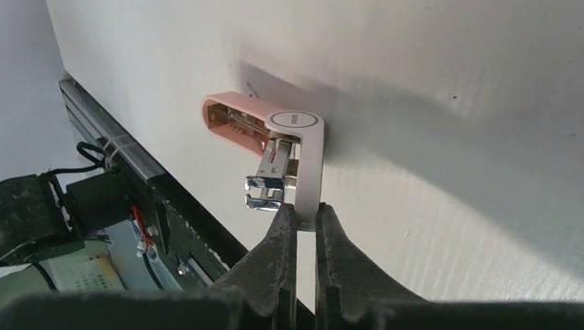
Prompt: Length of the straight line joining the surface at (549,294) and the surface at (127,154), in cm? Roughly is fine. Write numbers in words.
Response: forty-four centimetres

Prompt: From the surface at (570,263), how far is the surface at (349,252), in cm? Roughly is fine. Write numbers in words.
Response: seven centimetres

Prompt: distance from camera to the surface at (127,154), in cm? Roughly is fine. Write numbers in words.
Response: forty-seven centimetres

Prompt: Find the distance between the surface at (498,324) and the surface at (6,145). (in cm) Roughly is fine. Write numbers in words.
Response: eighty-two centimetres

